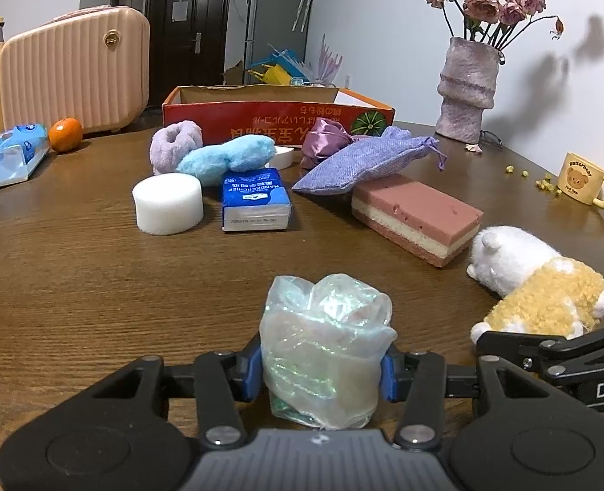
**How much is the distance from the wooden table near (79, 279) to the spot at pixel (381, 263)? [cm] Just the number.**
22

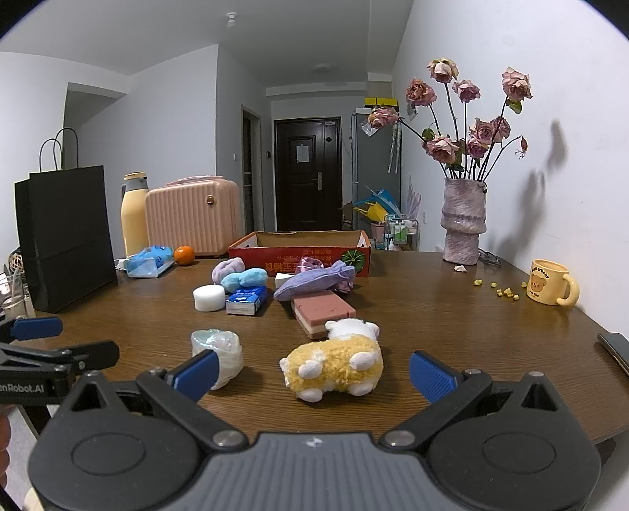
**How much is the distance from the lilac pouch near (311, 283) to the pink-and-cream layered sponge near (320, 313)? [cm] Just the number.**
7

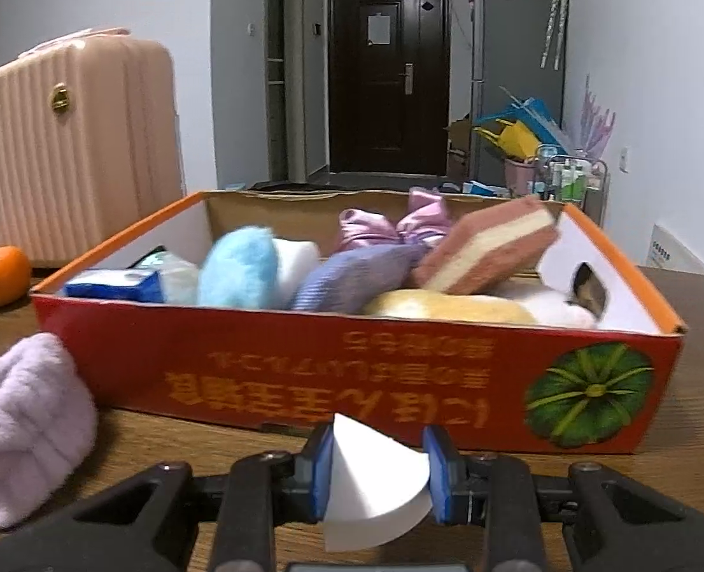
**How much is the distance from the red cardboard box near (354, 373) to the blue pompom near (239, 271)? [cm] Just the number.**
7

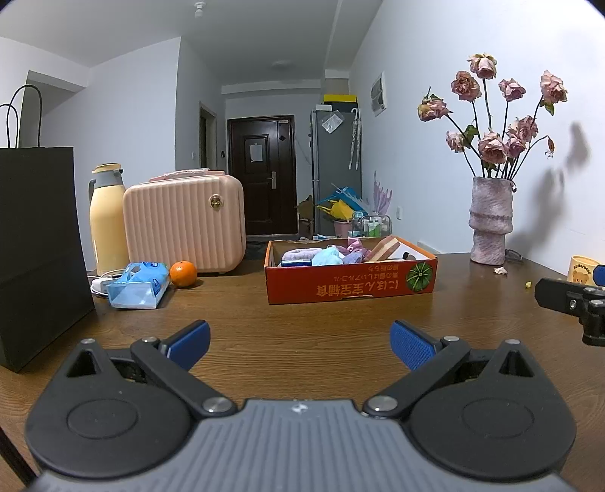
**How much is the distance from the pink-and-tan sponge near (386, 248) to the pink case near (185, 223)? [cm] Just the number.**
45

